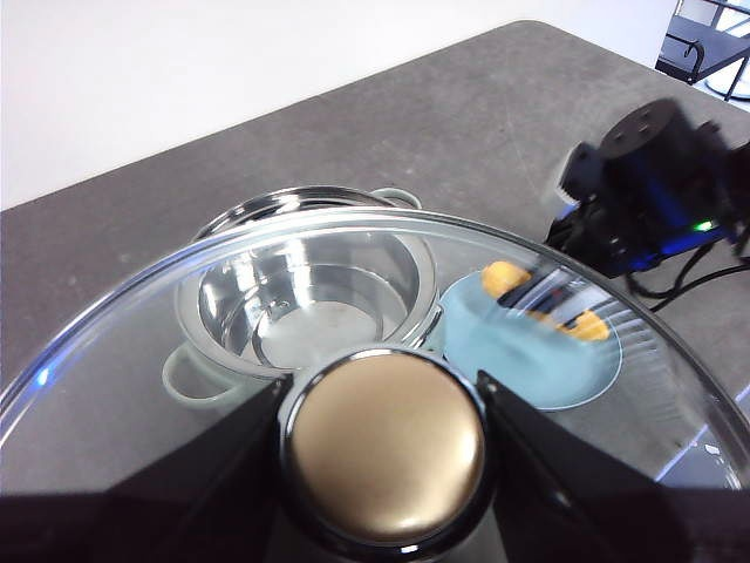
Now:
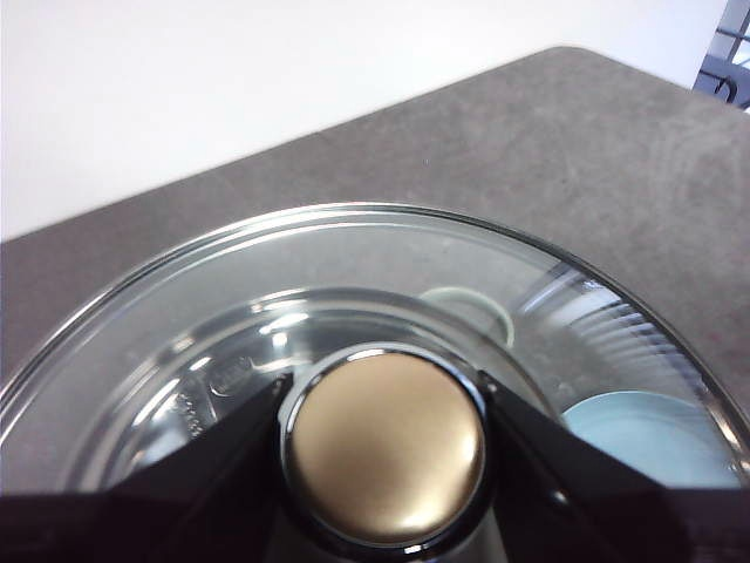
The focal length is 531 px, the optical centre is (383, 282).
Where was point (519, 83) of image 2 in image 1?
[481, 53]
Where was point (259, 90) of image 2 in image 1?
[271, 64]
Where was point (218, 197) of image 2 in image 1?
[242, 145]
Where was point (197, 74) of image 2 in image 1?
[225, 52]
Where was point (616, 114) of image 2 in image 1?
[555, 78]
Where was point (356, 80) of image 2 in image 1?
[347, 53]
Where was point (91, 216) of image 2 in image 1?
[152, 160]
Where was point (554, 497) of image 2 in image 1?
on the gripper
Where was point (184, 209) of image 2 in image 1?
[218, 154]
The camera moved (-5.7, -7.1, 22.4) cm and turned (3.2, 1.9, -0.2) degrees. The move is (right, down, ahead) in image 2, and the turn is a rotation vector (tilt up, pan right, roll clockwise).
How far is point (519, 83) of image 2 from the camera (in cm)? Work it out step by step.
In image 1: (481, 53)
Lens distortion: small
Without the rotation = (481, 53) rotated by (-3.2, -1.9, 0.2) degrees = (462, 89)
Parallax in x = 462 - 519 = -57 px
Pixels from centre = 462 - 383 = 79 px
Depth = (focal length * move right - pixels from centre * move ahead) / parallax = (531 * (-5.7) - 79 * 22.4) / (-57) = (-3026.7 - 1769.6) / (-57) = -4796.3 / (-57) = 84.1 cm
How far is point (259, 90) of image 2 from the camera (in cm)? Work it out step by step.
In image 1: (271, 64)
Lens distortion: small
Without the rotation = (271, 64) rotated by (-3.2, -1.9, 0.2) degrees = (256, 96)
Parallax in y = 96 - 90 = 6 px, too small to triangulate
Depth by eye ~ 66.9 cm
